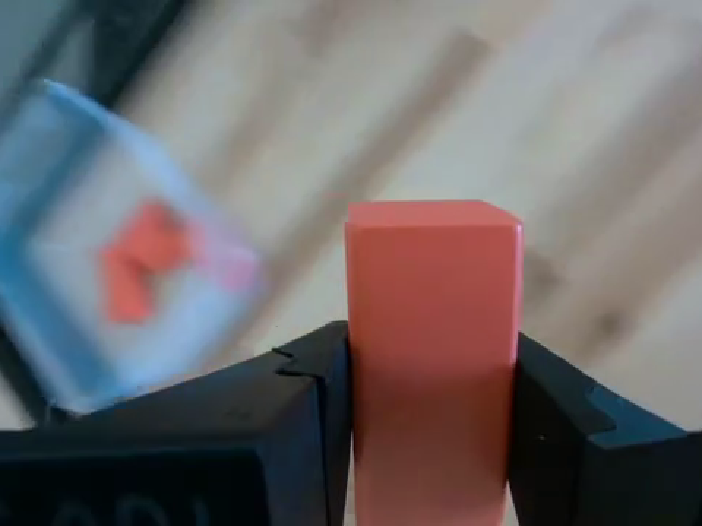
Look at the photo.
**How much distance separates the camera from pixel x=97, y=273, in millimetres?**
403

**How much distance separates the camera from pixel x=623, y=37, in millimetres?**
279

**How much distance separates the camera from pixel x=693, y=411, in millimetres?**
249

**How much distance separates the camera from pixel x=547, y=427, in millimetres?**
70

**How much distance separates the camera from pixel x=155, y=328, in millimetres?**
367

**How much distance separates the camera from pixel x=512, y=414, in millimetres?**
84

